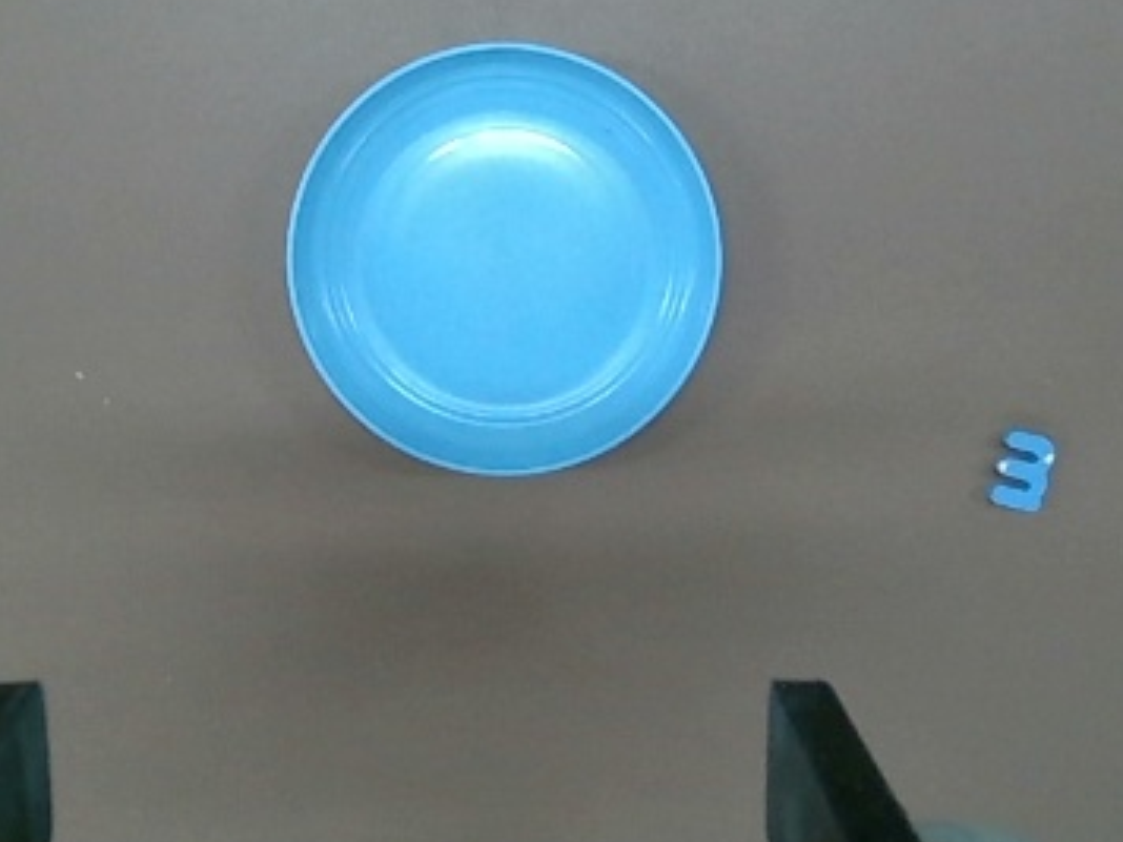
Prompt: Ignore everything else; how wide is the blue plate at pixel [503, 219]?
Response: about 0.196m

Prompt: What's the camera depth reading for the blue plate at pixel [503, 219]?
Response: about 0.571m

